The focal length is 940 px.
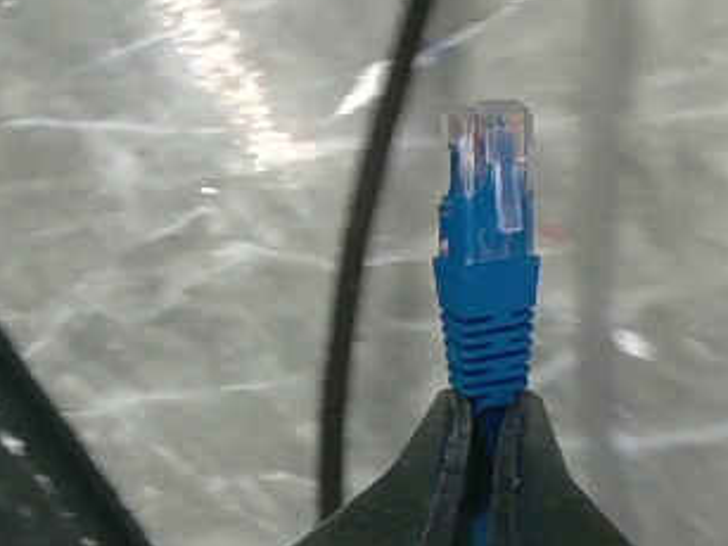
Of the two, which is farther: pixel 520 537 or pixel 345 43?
pixel 345 43

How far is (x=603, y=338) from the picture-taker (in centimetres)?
22.2

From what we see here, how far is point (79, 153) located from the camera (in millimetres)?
239

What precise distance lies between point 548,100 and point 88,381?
134 millimetres

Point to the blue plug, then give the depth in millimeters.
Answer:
(487, 207), 127 millimeters

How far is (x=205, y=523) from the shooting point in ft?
0.813

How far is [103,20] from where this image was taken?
0.766 ft

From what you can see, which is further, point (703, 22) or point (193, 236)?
point (193, 236)

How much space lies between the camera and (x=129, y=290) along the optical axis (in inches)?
9.54

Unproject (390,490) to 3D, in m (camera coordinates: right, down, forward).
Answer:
(0.003, 0.024, 0.102)

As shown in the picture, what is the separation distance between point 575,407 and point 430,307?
0.043 metres

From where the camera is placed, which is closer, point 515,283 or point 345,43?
point 515,283

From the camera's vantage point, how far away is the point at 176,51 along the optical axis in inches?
9.11

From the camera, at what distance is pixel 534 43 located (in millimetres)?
216

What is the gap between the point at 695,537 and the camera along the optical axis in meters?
0.225

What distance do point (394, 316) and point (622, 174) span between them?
65 millimetres

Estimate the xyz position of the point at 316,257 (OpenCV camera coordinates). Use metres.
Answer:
(-0.011, -0.004, 0.233)

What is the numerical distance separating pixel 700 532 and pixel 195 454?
5.11 inches
